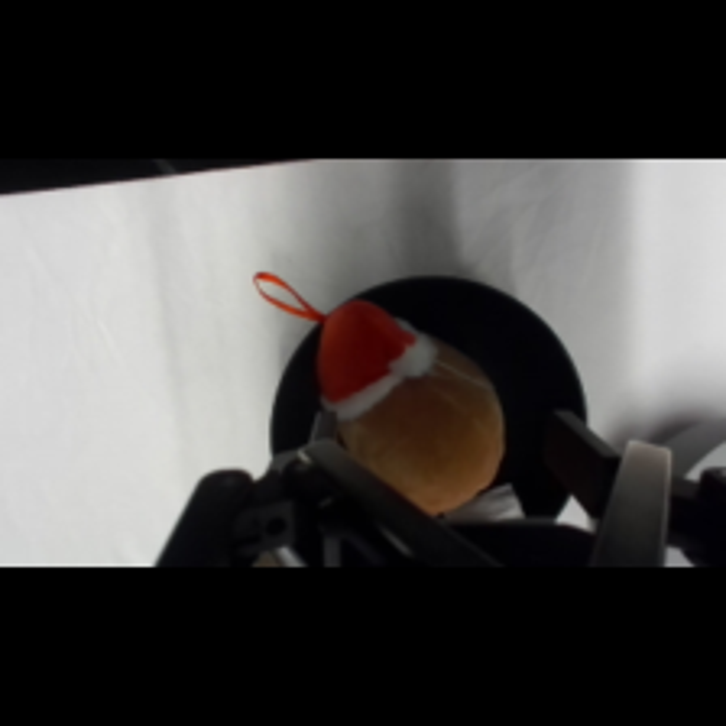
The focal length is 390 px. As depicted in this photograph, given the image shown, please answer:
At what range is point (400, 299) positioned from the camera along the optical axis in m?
0.225

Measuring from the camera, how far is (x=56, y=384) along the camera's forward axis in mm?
275

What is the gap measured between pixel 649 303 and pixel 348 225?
0.713 feet

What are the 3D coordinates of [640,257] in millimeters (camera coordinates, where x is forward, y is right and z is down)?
(271, 191, -77)

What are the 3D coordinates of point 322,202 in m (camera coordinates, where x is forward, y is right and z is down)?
(0.264, -0.028, -0.112)

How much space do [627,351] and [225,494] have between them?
0.289m

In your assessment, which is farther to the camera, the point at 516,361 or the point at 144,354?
the point at 144,354

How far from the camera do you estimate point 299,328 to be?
0.273 meters

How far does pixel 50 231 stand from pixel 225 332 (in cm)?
13.3

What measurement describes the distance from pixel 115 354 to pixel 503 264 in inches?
10.91

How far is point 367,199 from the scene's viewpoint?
26.4 cm

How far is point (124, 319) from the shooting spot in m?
0.271

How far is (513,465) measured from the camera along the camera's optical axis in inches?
10.12

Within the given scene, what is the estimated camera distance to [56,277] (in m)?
0.267

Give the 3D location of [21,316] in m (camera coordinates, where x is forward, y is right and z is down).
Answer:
(0.269, -0.236, -0.036)

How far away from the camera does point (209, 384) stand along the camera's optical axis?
27.7cm

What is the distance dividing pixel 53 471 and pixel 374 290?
267 mm

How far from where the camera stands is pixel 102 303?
0.883 ft

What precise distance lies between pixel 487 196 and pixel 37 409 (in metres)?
0.347

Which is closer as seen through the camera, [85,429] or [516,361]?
[516,361]
